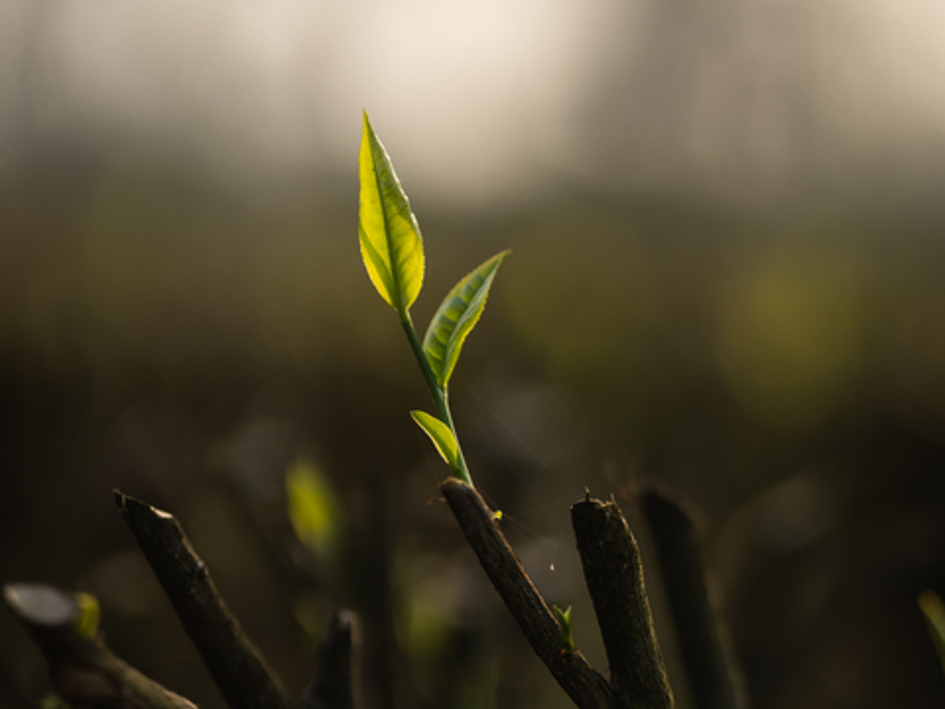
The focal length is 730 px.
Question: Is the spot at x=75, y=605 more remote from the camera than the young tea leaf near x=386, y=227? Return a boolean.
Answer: false

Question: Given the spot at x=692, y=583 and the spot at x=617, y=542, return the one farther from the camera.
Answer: the spot at x=692, y=583

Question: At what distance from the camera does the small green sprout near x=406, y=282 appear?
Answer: around 12.5 centimeters

